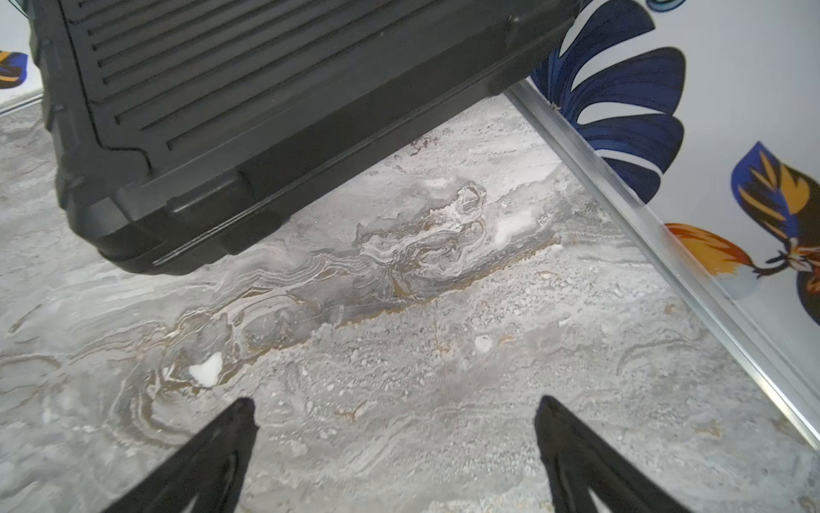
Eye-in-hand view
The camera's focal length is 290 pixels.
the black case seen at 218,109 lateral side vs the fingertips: Left.
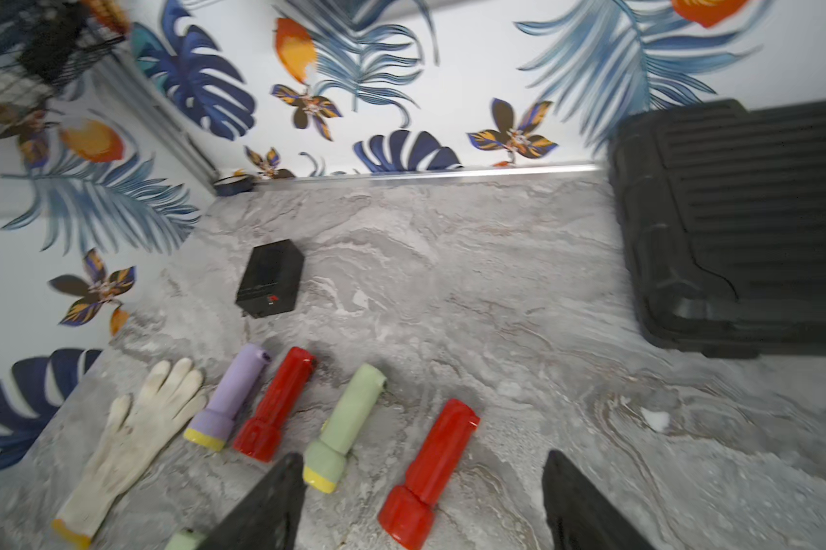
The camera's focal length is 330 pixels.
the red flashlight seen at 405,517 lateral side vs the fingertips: Left.
